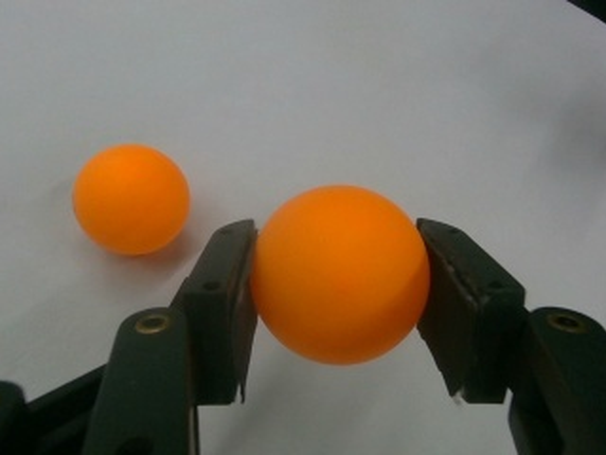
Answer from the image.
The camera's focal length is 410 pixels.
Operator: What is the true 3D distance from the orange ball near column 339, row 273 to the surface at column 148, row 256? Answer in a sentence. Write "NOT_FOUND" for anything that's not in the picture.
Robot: Taking depth into account, the orange ball near column 339, row 273 and the surface at column 148, row 256 are 11.4 centimetres apart.
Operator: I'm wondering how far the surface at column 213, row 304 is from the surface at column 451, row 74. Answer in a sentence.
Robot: The vector from the surface at column 451, row 74 to the surface at column 213, row 304 has a length of 27.4 centimetres.
